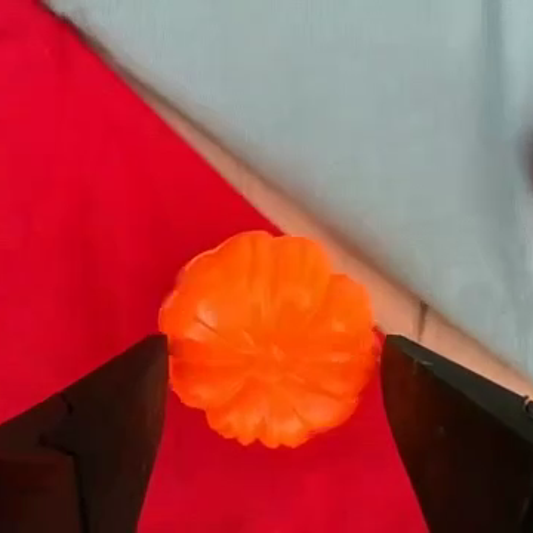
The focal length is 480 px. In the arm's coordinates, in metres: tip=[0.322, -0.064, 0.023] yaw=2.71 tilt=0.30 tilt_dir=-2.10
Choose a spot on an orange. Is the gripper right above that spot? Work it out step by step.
Orange: pixel (268, 339)
Spot straight below the gripper: (269, 355)
Offset right in the image ≈ -0.001 m
Offset up in the image ≈ 0.005 m
Image right, in the arm's axes = (cos(yaw), sin(yaw)) = (cos(2.71), sin(2.71)) = (-0.908, 0.418)
Image up, in the arm's axes = (-sin(yaw), cos(yaw)) = (-0.418, -0.908)
Move = offset right × image right + offset up × image up = -0.001 × (-0.908, 0.418) + 0.005 × (-0.418, -0.908) = (-0.001, -0.005) m
New position = tip + move = (0.322, -0.064) + (-0.001, -0.005) = (0.321, -0.069) m
Distance to move = √((-0.001)² + (-0.005)²) = 0.005 m
Lined up (within 0.02 m)? 0.005 < 0.02, so yes
